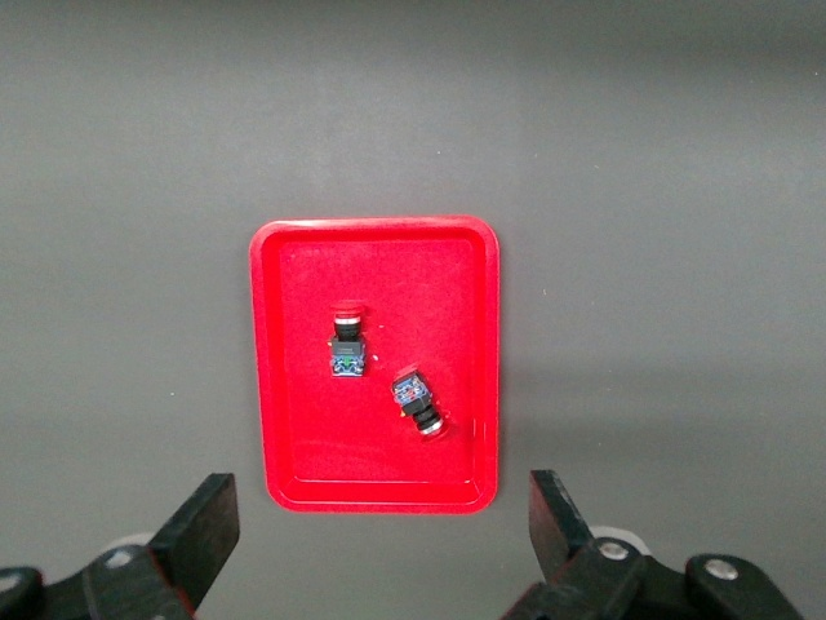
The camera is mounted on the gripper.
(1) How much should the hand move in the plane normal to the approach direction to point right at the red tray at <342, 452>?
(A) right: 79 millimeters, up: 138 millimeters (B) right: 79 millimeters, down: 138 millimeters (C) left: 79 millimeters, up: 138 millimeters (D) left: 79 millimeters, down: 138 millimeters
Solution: D
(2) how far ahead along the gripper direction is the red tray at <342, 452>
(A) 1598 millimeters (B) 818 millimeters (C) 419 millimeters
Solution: C
